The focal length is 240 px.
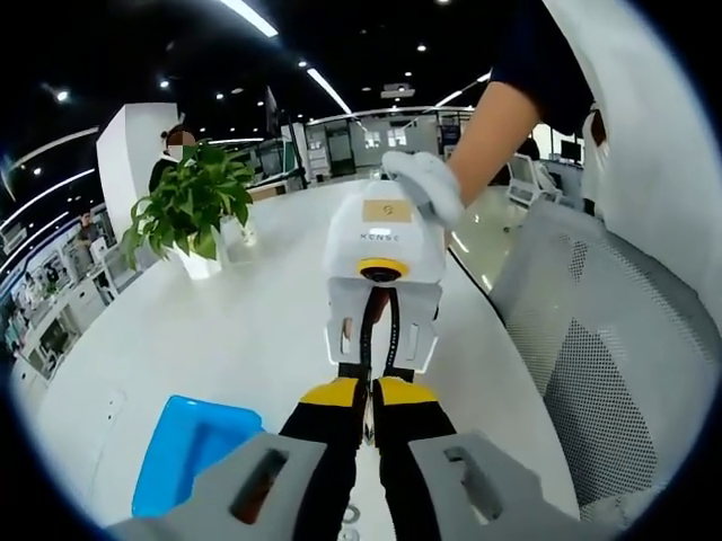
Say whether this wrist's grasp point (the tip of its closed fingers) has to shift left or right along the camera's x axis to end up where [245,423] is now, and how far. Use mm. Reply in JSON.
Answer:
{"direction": "left", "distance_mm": 109}

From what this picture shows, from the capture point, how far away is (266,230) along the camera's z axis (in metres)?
0.804

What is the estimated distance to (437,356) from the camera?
247 millimetres

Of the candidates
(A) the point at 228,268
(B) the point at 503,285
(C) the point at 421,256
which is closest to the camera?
(C) the point at 421,256

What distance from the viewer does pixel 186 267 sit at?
0.512m

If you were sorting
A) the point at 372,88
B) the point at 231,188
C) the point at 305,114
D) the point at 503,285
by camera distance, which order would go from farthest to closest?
the point at 305,114
the point at 372,88
the point at 231,188
the point at 503,285

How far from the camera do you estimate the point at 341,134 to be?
4922 millimetres

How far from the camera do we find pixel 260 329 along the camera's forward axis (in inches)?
12.98

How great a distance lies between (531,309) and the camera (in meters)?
0.241

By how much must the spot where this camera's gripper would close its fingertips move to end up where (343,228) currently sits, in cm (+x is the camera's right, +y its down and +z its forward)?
(-1.5, -8.0, 0.4)

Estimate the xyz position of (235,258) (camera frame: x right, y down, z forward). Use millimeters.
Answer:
(-374, -35, 611)

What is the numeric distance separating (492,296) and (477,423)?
0.198 meters

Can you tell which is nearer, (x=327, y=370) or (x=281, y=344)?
(x=327, y=370)

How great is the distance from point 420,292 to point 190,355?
358mm

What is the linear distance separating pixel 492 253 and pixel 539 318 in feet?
7.350

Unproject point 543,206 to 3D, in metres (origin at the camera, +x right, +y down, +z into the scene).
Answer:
(0.225, -0.082, 0.233)

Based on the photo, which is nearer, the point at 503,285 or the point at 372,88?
the point at 503,285

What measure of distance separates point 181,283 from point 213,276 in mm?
135

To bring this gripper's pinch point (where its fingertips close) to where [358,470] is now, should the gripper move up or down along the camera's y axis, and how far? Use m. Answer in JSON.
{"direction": "down", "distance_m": 0.108}

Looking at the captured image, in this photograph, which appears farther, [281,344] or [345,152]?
[345,152]

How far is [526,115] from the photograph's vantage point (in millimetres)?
179

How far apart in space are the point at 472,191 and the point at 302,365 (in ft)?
0.900

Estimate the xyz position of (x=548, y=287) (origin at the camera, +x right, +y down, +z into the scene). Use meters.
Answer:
(0.218, 0.020, 0.221)

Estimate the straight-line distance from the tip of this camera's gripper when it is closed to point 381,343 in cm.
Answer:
16.8

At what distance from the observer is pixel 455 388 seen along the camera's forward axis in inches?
8.09

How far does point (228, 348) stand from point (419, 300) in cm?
28.8

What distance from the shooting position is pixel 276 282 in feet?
1.488
